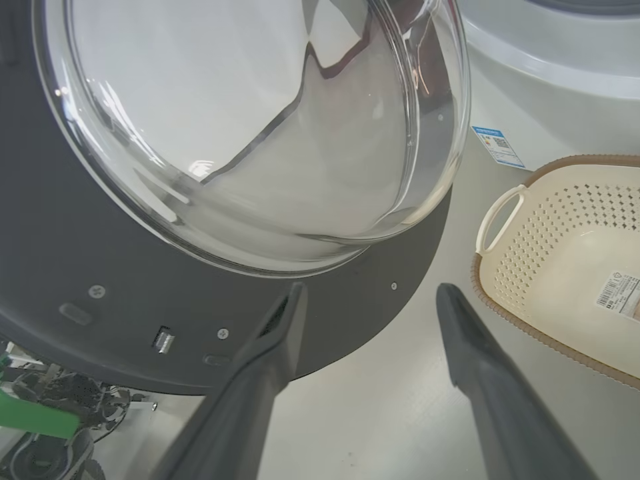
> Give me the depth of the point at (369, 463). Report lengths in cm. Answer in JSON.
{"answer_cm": 49.0}
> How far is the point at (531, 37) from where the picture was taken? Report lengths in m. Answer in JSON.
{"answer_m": 0.301}
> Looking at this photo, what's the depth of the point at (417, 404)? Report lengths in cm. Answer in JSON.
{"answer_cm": 48.7}
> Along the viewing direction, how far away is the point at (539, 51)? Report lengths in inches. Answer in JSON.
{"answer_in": 12.1}
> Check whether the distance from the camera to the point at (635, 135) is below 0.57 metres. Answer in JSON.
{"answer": true}
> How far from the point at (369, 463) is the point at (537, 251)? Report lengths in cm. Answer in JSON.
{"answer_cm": 40.8}
